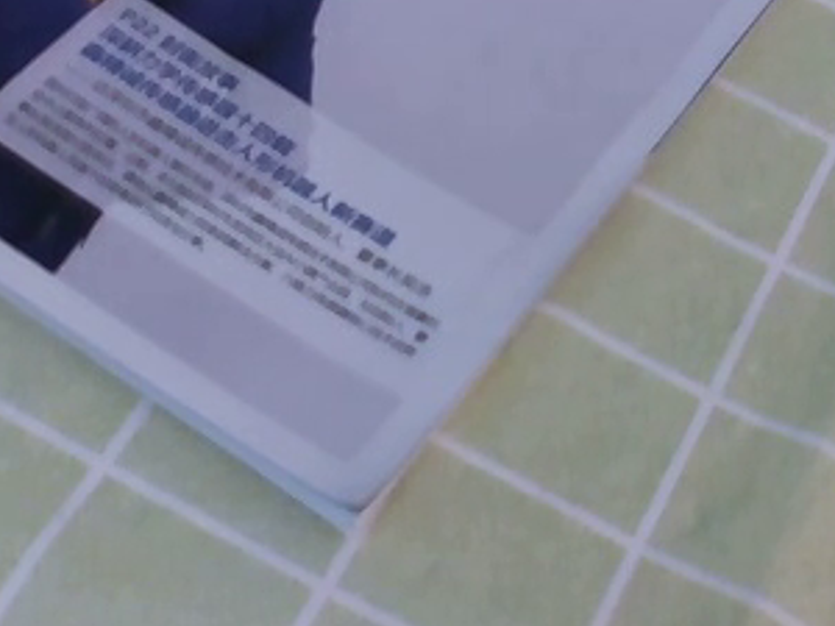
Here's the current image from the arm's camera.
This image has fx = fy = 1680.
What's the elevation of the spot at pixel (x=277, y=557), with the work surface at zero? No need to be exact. 0 in
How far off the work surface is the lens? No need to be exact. 11 in
